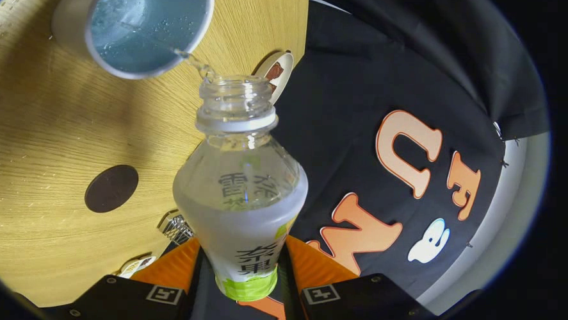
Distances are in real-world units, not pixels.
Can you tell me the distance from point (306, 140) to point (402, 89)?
487 millimetres

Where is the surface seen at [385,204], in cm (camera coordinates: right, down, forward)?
(34.2, 16.8, 62.6)

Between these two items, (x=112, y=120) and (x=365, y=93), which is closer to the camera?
(x=112, y=120)

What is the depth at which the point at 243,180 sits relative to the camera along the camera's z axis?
7.7 cm

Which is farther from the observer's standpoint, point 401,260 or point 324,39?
point 324,39

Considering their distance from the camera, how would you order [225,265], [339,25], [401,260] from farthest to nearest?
[339,25] → [401,260] → [225,265]

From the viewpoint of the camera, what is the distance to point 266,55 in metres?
0.45

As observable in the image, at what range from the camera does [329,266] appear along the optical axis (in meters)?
0.10

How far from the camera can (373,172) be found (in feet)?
2.11

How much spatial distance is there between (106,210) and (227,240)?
11.94 inches

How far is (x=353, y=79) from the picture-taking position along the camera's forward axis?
70.6 cm

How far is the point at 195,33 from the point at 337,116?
64.1 centimetres

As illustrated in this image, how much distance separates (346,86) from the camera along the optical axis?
2.294 feet

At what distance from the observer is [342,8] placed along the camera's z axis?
674 millimetres

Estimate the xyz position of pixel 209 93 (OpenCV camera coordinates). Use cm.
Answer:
(-2.7, -2.8, 7.0)

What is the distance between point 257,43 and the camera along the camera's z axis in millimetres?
378

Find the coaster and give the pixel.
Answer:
(111,188)

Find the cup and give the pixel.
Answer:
(148, 18)

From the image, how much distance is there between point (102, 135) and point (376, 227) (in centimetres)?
73.3
